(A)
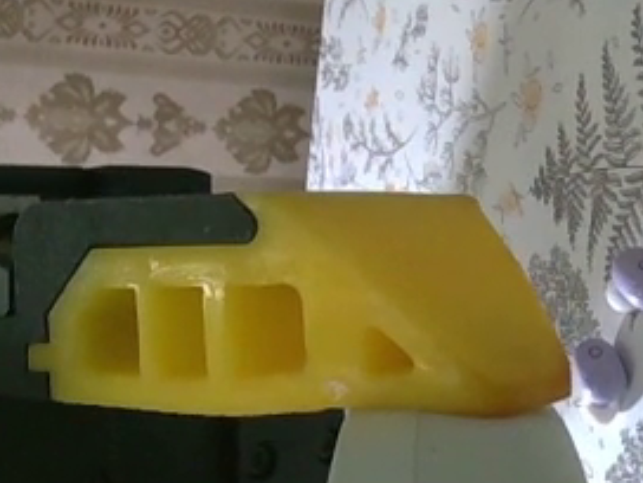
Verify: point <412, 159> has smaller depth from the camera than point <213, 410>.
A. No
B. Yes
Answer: A.
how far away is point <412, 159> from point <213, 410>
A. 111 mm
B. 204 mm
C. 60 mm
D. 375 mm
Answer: D.
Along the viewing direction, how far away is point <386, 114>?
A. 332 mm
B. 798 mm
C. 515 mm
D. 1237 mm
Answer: C.
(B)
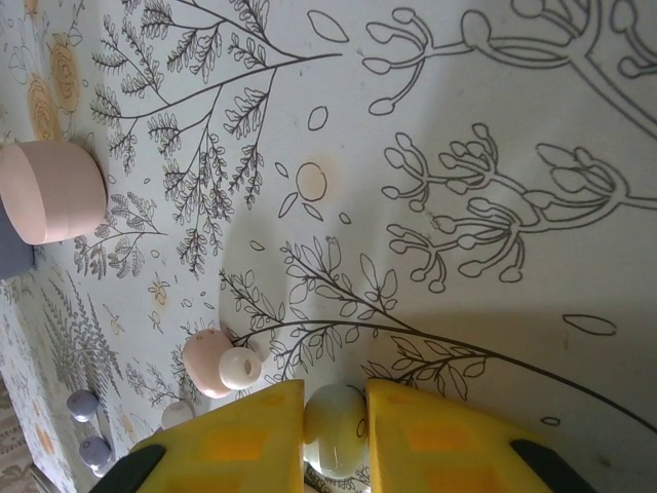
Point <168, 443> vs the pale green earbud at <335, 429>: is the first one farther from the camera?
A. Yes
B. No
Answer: B.
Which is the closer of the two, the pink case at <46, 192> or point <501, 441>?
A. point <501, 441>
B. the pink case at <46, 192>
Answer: A.
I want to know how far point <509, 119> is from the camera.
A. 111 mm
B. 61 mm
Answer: B.
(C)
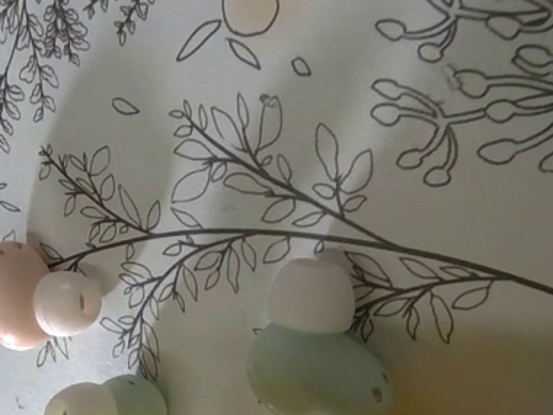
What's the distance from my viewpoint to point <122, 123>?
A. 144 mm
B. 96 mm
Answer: B.
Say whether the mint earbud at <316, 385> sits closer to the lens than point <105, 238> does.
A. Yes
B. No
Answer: A.
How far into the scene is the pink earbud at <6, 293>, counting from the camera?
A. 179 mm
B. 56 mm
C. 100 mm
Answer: C.
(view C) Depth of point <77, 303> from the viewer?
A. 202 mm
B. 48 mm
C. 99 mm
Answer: C.
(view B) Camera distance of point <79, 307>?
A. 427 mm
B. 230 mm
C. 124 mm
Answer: B.
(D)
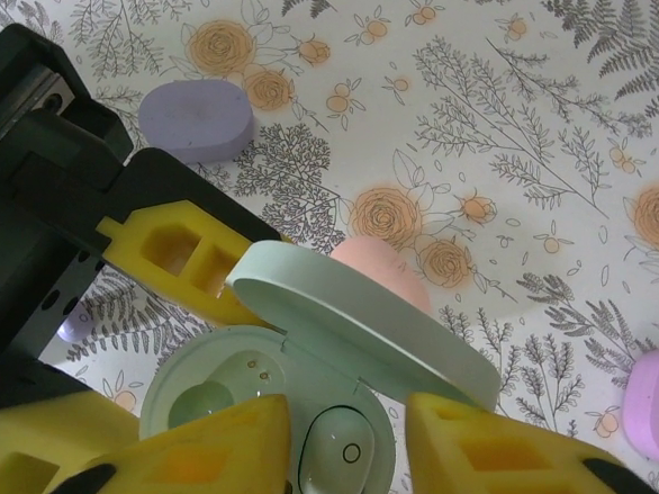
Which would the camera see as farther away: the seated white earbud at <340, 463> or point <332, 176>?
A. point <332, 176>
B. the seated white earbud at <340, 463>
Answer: A.
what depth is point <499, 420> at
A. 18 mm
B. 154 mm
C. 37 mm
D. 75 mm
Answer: D.
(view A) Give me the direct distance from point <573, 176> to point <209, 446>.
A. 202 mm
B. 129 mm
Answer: A.
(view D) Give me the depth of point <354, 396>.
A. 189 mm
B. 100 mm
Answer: B.
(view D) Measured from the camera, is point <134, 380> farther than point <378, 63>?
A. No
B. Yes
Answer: A.
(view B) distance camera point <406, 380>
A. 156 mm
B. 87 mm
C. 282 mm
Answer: B.
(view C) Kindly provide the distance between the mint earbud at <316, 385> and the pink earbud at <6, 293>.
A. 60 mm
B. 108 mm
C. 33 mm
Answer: A.
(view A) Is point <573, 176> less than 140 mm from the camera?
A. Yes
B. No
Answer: B.
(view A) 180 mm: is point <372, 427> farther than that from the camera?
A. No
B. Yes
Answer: A.
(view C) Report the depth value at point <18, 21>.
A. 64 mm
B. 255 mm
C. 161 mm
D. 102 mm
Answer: D.
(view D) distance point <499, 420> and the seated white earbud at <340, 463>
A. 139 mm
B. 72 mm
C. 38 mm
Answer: C.
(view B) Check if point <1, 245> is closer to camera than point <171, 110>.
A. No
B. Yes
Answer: A.
